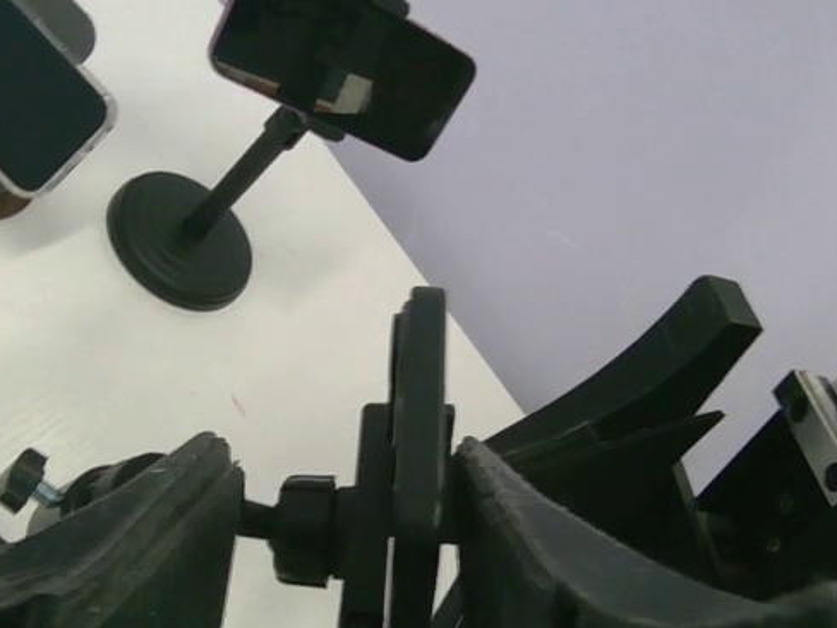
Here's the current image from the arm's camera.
Side of the black phone stand at [175, 229] with respect to the end effector: left or right? Answer: Left
Forward distance along the tool axis, fingertips to the black phone stand at [175, 229] in centimeters? A rough figure will do. Answer: 33 centimetres
